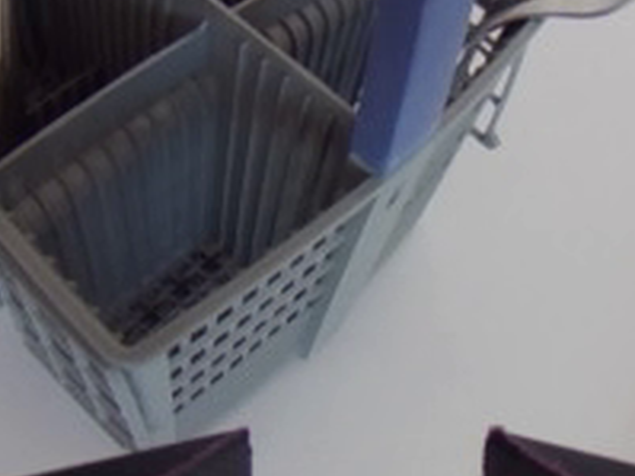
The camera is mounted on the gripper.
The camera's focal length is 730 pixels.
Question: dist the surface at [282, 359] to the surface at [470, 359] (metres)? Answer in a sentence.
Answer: The distance of the surface at [282, 359] from the surface at [470, 359] is about 0.073 m.

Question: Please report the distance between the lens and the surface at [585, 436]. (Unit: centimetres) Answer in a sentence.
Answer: The surface at [585, 436] has a depth from the camera of 25.6 cm.

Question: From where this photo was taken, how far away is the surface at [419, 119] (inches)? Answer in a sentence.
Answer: Looking through the camera, the surface at [419, 119] is about 5.6 in away.

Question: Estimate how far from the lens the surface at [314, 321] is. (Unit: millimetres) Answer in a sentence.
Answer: The surface at [314, 321] has a depth from the camera of 220 mm.

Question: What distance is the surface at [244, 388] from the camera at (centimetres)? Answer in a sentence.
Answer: In this image, the depth of the surface at [244, 388] is roughly 23.0 cm.

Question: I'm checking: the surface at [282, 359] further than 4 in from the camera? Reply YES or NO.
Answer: YES.

